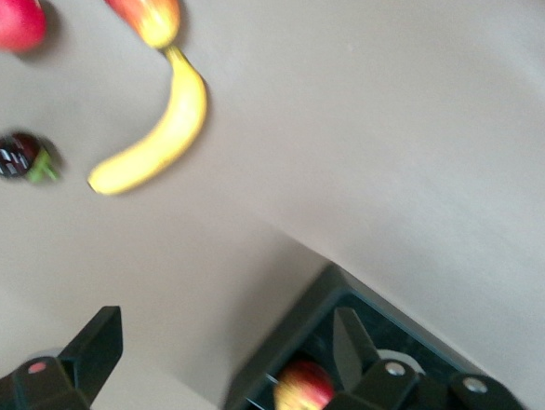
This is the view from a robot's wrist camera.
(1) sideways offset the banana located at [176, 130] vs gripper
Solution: Left by 72 mm.
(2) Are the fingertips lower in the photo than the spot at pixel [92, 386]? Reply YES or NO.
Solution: NO.
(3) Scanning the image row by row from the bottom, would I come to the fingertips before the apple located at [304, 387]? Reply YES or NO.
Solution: NO.
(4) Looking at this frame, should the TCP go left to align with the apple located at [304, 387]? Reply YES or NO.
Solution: NO.
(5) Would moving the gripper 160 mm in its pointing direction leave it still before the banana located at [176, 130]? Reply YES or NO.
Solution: YES.
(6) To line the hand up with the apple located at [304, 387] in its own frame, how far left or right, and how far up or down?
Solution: Right by 72 mm / down by 182 mm.
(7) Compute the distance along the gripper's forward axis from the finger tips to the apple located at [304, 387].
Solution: 228 mm.
